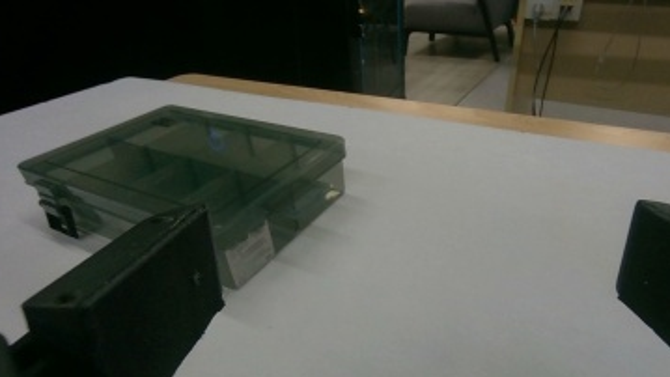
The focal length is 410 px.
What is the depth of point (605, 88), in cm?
135.8
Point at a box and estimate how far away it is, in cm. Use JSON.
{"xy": [189, 176], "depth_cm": 29.0}
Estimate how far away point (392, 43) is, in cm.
206.2
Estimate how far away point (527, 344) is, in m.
0.205
